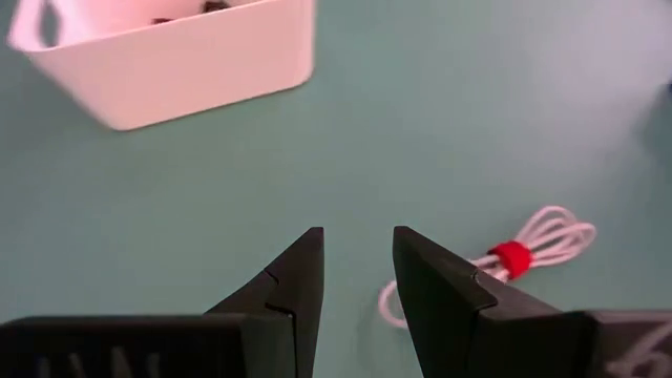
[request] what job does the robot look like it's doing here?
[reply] It looks like it may be picking up the bundled cord, possibly to put it in the container, though the photo doesn't confirm that.
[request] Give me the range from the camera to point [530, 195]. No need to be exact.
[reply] 221 mm.
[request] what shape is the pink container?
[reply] It's an open-topped box shape with rounded corners and sides that taper toward the bottom.
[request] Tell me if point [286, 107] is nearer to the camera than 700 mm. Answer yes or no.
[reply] Yes.
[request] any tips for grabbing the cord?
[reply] Close the jaws across the red band in the middle, since the loose loops could slip or snag.
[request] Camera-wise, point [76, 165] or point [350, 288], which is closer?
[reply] Point [350, 288].
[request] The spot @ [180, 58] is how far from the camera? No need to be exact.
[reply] 228 mm.
